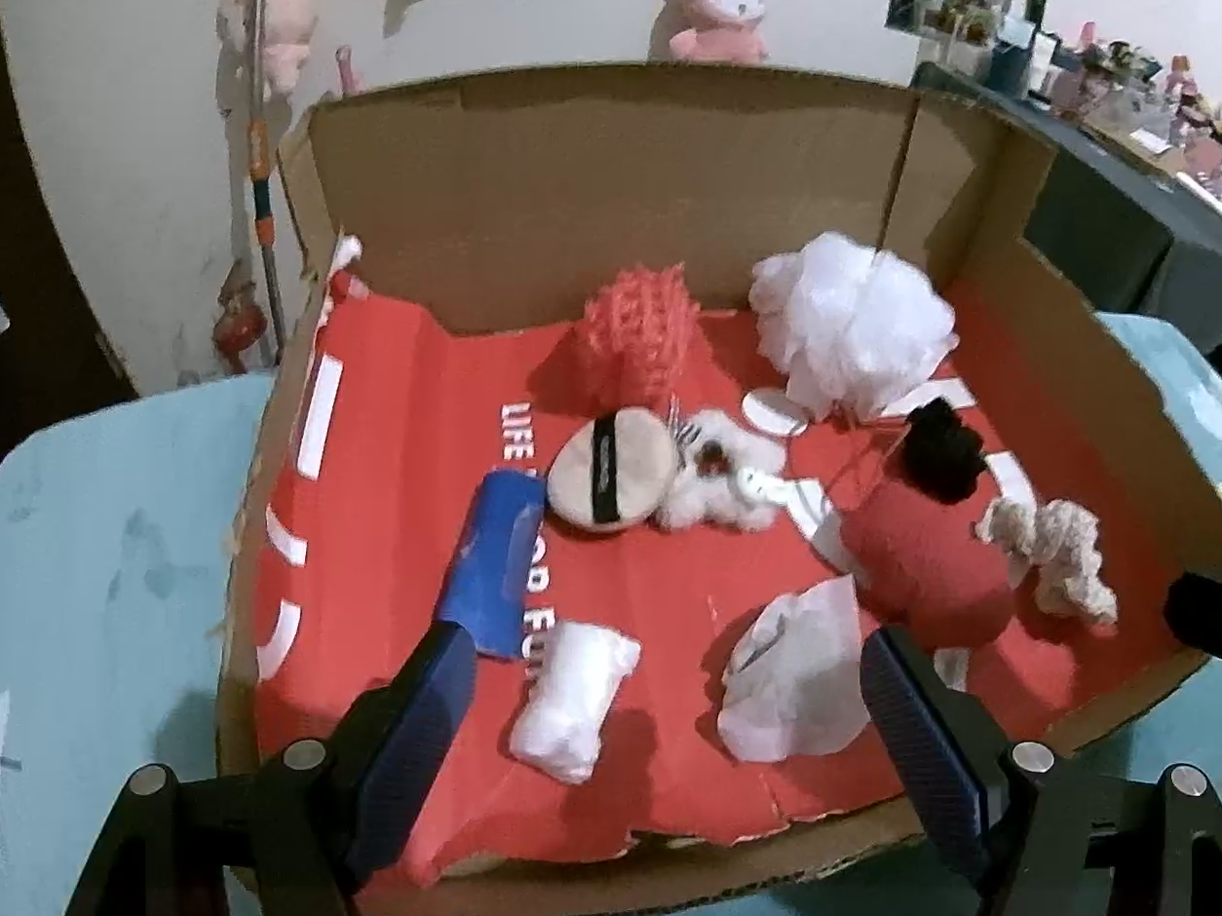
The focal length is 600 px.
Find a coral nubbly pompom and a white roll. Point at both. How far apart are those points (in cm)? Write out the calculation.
Coral nubbly pompom: pixel (633, 332), depth ≈ 22.2 cm
White roll: pixel (585, 667), depth ≈ 17.4 cm
Difference in the image plane ≈ 11.2 cm
Depth difference = 22.2 - 17.4 = 4.8 cm
Total distance = sqrt(difference in the image plane^2 + depth difference^2) = sqrt(11.2^2 + 4.8^2) = 12.2 cm
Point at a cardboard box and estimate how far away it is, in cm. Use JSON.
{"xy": [499, 196], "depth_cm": 24.1}
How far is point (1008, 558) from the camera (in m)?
0.215
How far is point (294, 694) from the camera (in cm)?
14.7
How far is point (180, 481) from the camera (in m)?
0.231
